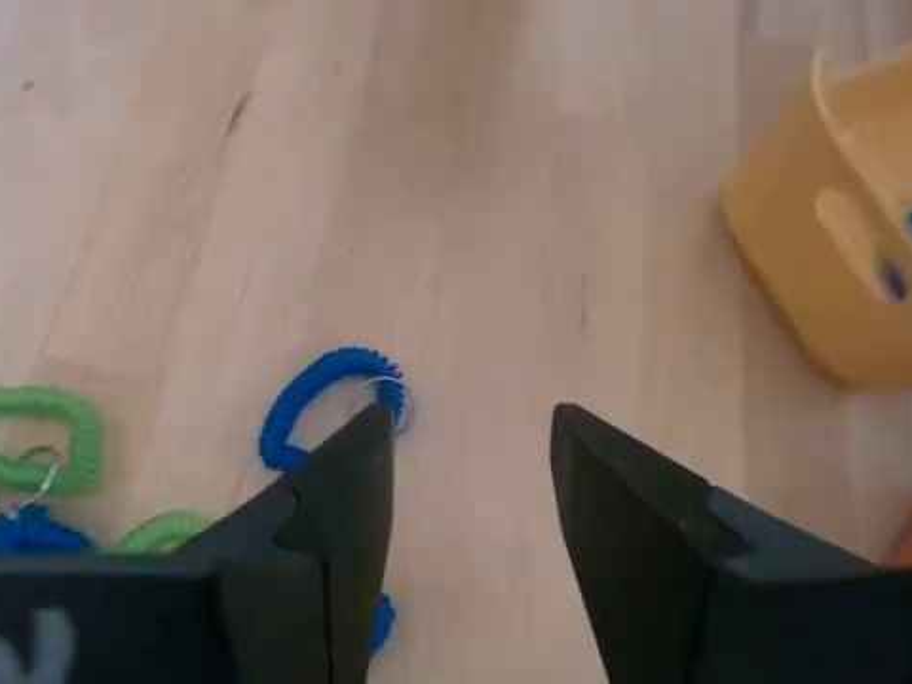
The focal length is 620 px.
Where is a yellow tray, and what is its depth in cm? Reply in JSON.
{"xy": [871, 227], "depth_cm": 21.3}
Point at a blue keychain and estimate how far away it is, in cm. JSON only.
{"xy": [323, 396], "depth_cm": 24.2}
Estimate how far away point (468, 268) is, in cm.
26.5
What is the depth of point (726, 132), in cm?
30.7
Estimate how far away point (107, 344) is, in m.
0.234
